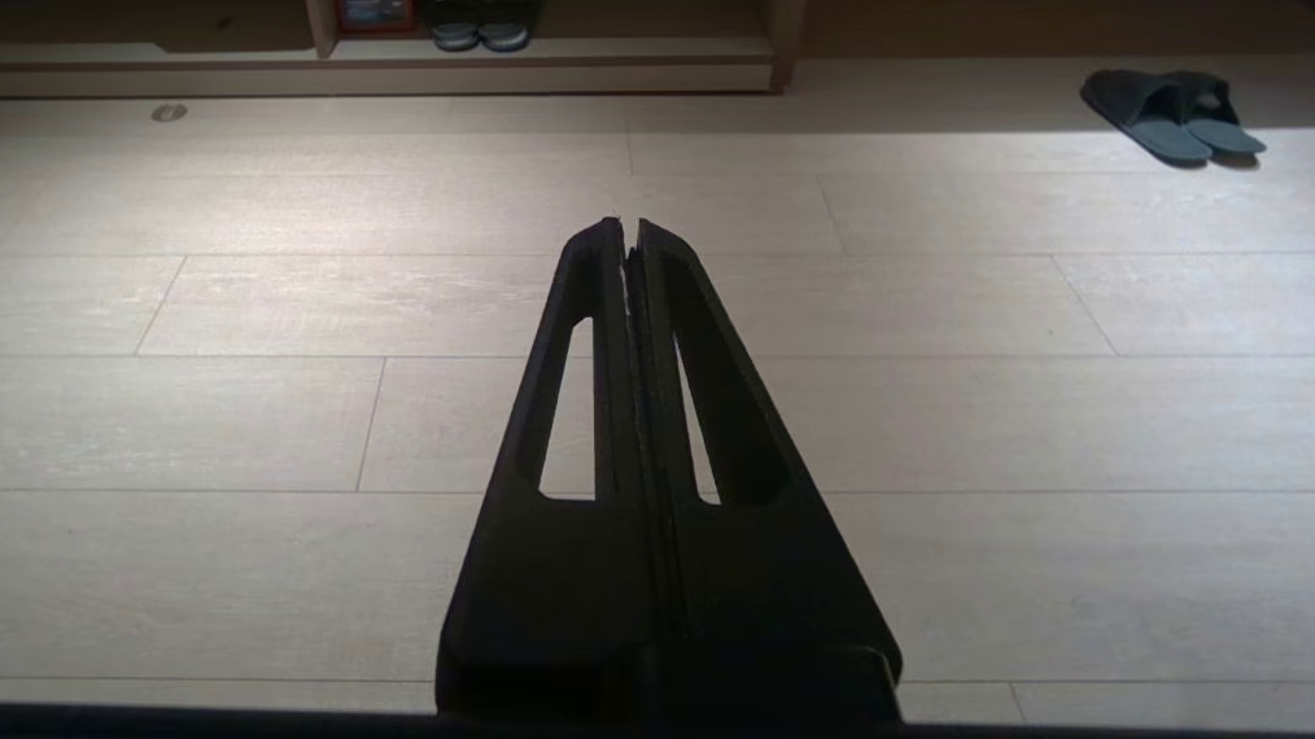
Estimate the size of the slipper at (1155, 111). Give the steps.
Actual size ≈ 23.0 cm
Endpoints: (1103, 71), (1212, 155)
Apparent size = sqrt((1212 - 1103)^2 + (155 - 71)^2) = 138 px
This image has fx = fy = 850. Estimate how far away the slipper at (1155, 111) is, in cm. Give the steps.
Distance = focal length * actual size / apparent size = 850 * 23.0 / 138 = 141.7 cm
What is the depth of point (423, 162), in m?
1.360
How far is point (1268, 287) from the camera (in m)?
1.119
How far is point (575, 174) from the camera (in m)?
1.331
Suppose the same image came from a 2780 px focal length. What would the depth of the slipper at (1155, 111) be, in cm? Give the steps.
Distance = focal length * actual size / apparent size = 2780 * 23.0 / 138 = 463.3 cm
